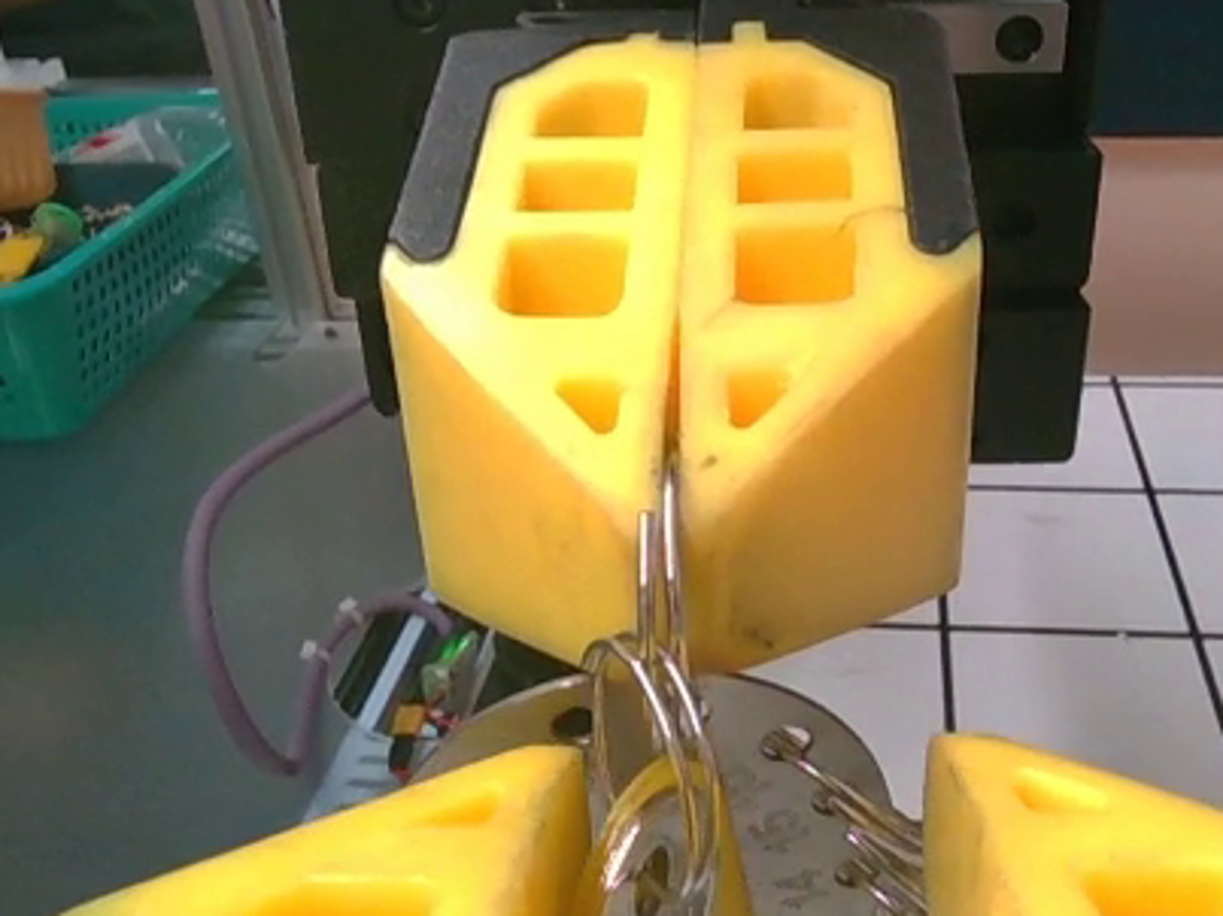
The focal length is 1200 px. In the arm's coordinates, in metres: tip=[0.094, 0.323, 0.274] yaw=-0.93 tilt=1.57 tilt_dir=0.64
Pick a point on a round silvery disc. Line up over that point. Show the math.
Round silvery disc: pixel (823, 820)
Spot straight below the gripper: (754, 803)
Error right in the picture: about 0.006 m
Error up in the picture: about 0.003 m
Picture right, in the arm's axes = (cos(yaw), sin(yaw)) = (cos(-0.93), sin(-0.93)) = (0.598, -0.802)
Picture up, in the arm's axes = (-sin(yaw), cos(yaw)) = (0.802, 0.598)
Move = error right * picture right + error up * picture up = 0.006 * (0.598, -0.802) + 0.003 * (0.802, 0.598) = (0.006, -0.003) m
New position = tip + move = (0.094, 0.323) + (0.006, -0.003) = (0.100, 0.320) m
Length of the move = sqrt(0.006^2 + (-0.003)^2) = 0.007 m
Lined up already (within 0.02 m)? 0.007 < 0.02, so yes
